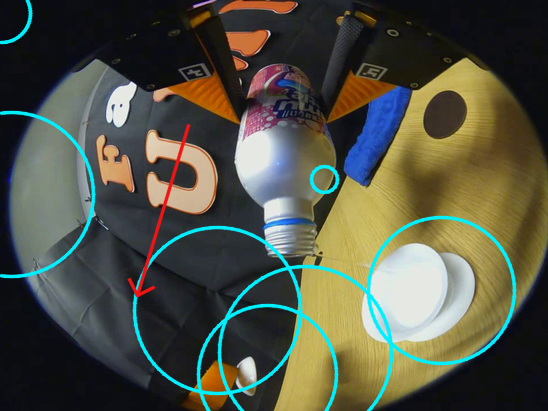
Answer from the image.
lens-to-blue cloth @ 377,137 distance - 35 centimeters
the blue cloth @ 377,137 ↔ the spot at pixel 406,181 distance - 17 centimeters
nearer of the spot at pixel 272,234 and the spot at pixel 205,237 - the spot at pixel 272,234
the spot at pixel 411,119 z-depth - 24 centimeters
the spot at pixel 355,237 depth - 36 centimeters
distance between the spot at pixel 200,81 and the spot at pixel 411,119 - 36 centimeters
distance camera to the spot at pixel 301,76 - 11 centimeters
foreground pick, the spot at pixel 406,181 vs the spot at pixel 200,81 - the spot at pixel 200,81
